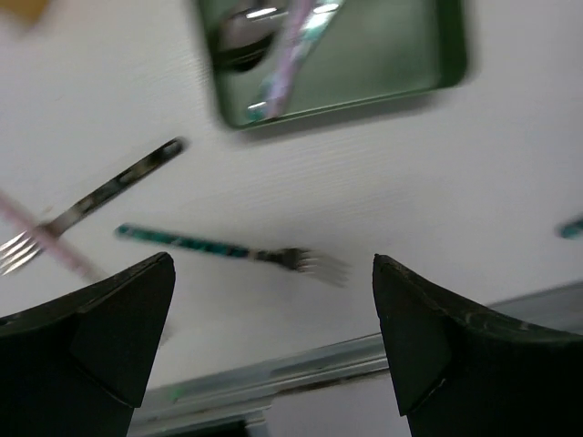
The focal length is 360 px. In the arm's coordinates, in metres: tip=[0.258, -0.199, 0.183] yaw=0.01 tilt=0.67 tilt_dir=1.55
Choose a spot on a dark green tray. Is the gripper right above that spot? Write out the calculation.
Dark green tray: pixel (385, 49)
Spot straight below the gripper: (276, 198)
Gap right in the image ≈ 0.089 m
Gap up in the image ≈ 0.124 m
Image right, in the arm's axes = (cos(yaw), sin(yaw)) = (cos(0.01), sin(0.01)) = (1.000, 0.010)
Image up, in the arm's axes = (-sin(yaw), cos(yaw)) = (-0.010, 1.000)
Move = gap right * image right + gap up * image up = 0.089 * (1.000, 0.010) + 0.124 * (-0.010, 1.000) = (0.088, 0.125) m
New position = tip + move = (0.258, -0.199) + (0.088, 0.125) = (0.346, -0.074) m
Distance to move = sqrt(0.088^2 + 0.125^2) = 0.153 m
Lined up (within 0.02 m)? 0.153 >= 0.02, so no
